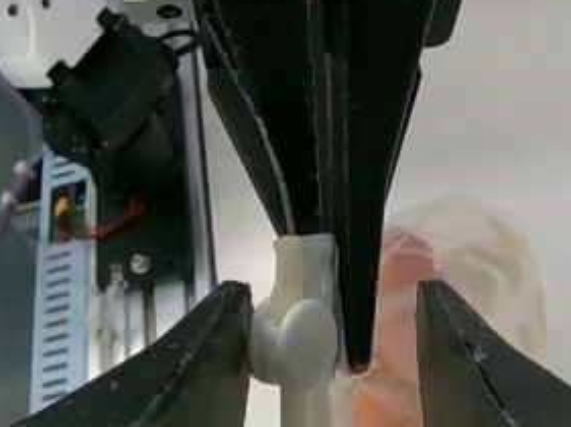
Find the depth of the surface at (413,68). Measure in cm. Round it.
14 cm
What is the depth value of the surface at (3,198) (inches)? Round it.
25 in
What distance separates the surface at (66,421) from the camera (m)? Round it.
0.09 m
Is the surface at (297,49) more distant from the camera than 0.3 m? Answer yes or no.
no
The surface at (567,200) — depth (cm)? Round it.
53 cm
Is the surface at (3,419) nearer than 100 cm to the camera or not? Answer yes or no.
yes
